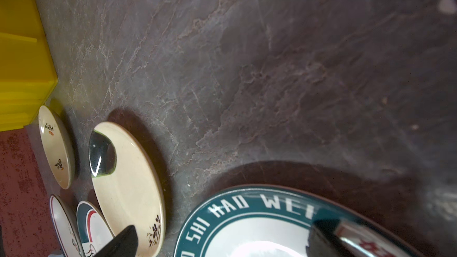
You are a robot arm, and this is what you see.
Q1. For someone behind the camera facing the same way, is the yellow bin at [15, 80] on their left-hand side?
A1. yes

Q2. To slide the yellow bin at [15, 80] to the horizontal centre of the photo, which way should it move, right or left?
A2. right

